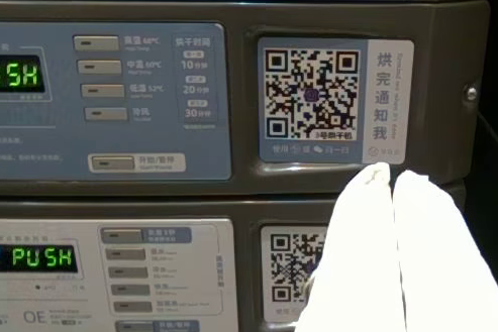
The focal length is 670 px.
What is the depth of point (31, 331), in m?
0.512
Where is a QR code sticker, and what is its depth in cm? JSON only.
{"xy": [310, 76], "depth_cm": 43.3}
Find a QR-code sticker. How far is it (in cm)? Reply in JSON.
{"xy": [292, 242], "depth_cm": 49.0}
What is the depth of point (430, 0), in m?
0.419
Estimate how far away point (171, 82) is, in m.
0.422
